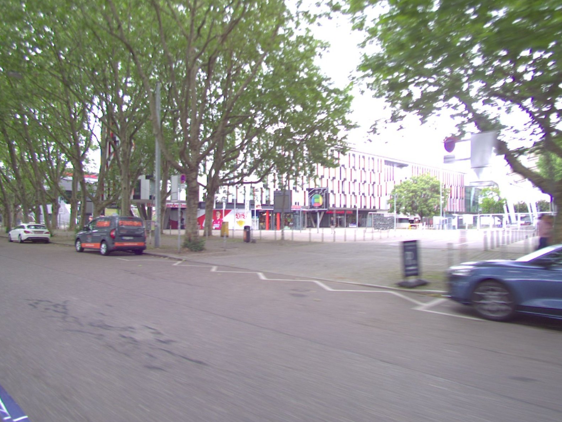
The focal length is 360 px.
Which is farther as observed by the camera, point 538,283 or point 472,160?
point 472,160

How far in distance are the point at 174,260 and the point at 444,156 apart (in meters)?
11.1

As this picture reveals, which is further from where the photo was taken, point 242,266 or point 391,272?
point 242,266

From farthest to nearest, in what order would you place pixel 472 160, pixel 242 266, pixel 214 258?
pixel 214 258 > pixel 242 266 > pixel 472 160

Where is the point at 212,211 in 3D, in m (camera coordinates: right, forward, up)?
(-5.42, 27.87, -0.05)

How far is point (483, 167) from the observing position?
8389 millimetres

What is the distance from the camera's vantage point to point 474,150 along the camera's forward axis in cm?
850

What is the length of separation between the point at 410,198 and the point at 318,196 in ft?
135

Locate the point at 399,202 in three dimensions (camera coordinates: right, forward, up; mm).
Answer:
(23982, 72675, 1657)

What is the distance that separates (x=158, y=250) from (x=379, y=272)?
40.0ft

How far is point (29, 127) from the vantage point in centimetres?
3240

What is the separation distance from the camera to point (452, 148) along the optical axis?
882cm

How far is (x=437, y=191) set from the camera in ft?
240

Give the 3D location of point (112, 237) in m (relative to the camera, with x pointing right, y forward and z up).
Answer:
(-7.34, 15.33, -1.11)

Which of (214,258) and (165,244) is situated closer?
(214,258)

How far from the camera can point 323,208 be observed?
135 feet

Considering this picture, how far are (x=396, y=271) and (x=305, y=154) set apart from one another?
17.9m

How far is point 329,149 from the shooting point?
2349 centimetres

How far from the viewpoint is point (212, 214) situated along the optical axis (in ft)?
91.8

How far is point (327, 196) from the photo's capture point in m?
40.9

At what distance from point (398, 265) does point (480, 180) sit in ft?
17.0

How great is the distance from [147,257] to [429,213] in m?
65.1

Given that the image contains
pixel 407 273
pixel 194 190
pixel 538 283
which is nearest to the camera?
pixel 538 283
